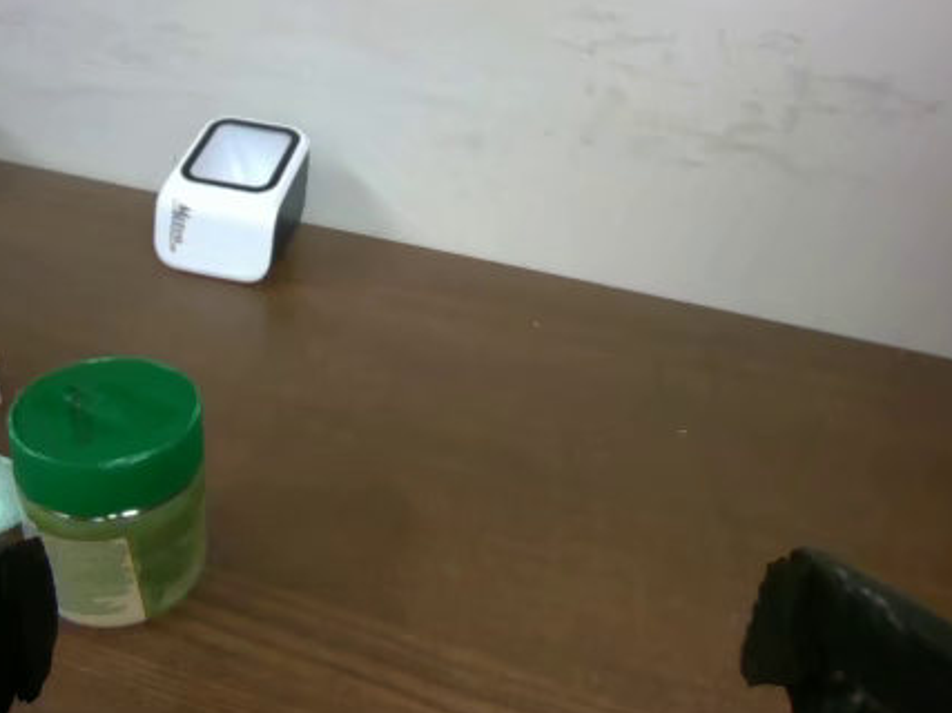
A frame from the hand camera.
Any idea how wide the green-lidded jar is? around 2.4 inches
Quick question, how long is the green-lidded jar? around 3.9 inches
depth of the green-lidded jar around 10.2 inches
